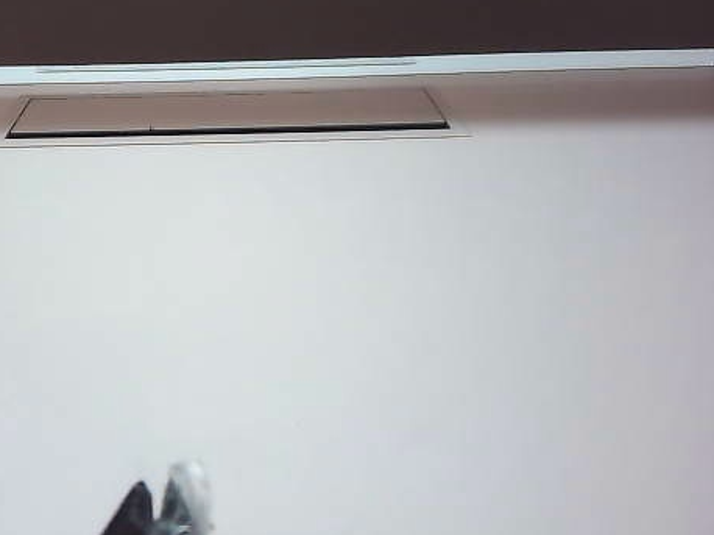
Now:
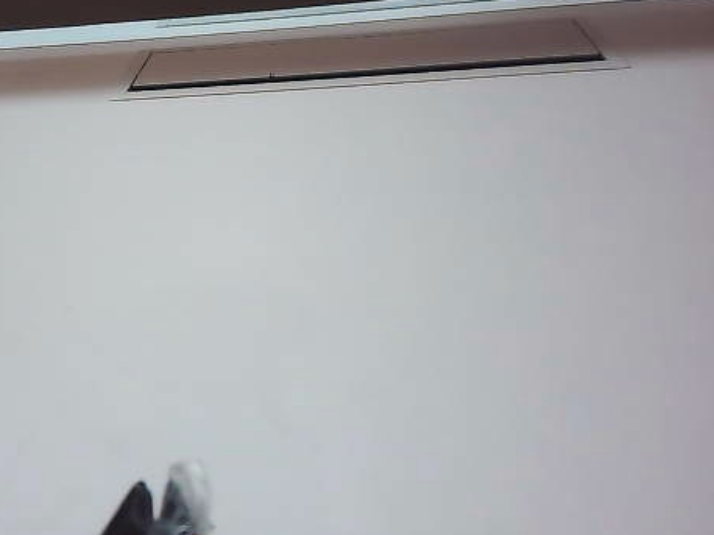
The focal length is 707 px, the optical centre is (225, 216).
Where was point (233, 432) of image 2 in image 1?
[111, 490]
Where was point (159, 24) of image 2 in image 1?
[39, 69]
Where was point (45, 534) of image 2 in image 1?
out of view
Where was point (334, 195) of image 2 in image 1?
[211, 250]
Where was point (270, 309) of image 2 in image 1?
[149, 364]
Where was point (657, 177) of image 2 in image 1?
[491, 237]
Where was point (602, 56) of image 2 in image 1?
[447, 125]
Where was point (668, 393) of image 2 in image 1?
[498, 436]
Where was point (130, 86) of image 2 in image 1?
[8, 133]
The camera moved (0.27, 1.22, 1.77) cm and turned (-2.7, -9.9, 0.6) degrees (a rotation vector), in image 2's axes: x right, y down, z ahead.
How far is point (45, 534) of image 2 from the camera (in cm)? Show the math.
Same point in image 1: out of view, so can't triangulate
Depth ~ 25.0 cm
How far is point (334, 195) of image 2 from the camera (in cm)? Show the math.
Same point in image 1: (211, 250)
Lens distortion: small
Without the rotation = (211, 250) rotated by (2.7, 9.9, -0.6) degrees = (334, 216)
Disparity in y = 216 - 195 = 21 px
Pixels from centre = 216 - 216 = 0 px
Depth = (focal length * move down - pixels from centre * move ahead) / disparity = (707 * 1.22 - 0 * 1.77) / 21 = (862.54 - 0) / 21 = 862.54 / 21 = 41.1 cm
